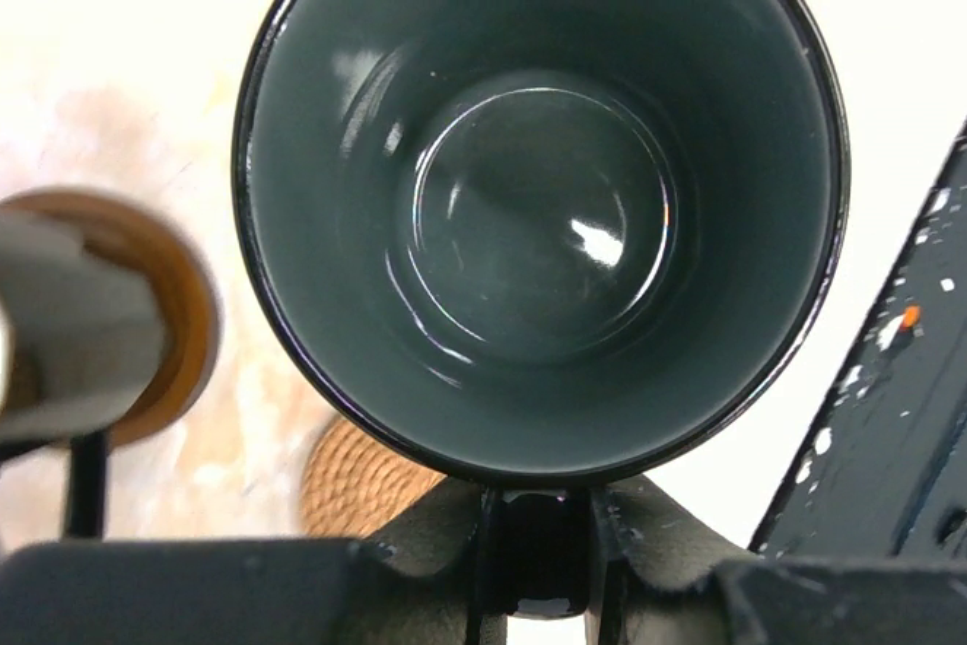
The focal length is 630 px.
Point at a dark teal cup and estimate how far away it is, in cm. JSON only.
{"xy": [540, 174], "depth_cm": 13.0}
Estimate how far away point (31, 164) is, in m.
0.260
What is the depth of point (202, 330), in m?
0.263
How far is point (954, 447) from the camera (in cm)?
29.8
